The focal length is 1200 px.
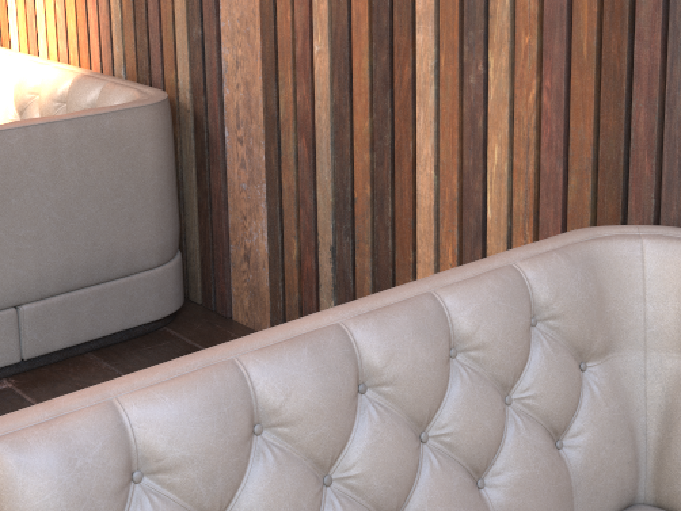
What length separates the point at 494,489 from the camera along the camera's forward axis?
245 cm

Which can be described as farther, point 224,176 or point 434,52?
point 224,176

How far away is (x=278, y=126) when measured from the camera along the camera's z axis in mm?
4073

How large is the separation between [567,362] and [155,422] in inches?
38.2

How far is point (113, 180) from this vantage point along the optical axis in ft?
13.7

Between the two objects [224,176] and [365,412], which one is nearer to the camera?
[365,412]

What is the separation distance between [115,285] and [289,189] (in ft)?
2.39

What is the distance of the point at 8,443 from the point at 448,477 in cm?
87

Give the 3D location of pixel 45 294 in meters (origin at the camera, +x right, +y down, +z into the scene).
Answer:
(-1.00, 0.13, 4.12)

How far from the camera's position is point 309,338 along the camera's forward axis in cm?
221

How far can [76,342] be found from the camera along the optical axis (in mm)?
4240

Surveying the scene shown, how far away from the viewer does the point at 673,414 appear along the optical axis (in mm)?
2656

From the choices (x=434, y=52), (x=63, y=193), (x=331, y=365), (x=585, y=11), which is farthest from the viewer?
(x=63, y=193)

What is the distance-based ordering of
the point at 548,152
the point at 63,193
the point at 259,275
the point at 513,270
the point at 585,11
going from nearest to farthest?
the point at 513,270, the point at 585,11, the point at 548,152, the point at 63,193, the point at 259,275

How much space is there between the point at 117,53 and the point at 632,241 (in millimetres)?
2718

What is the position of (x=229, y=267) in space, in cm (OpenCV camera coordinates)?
(-41, 4, 453)

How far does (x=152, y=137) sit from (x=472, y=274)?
2030 mm

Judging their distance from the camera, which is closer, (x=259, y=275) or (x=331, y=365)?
(x=331, y=365)

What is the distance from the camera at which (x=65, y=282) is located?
164 inches

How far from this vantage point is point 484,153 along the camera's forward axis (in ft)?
11.0

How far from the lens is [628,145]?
2.96 metres

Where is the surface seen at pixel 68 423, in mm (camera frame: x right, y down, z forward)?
(-423, 259, 1918)

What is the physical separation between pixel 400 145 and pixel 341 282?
596 mm
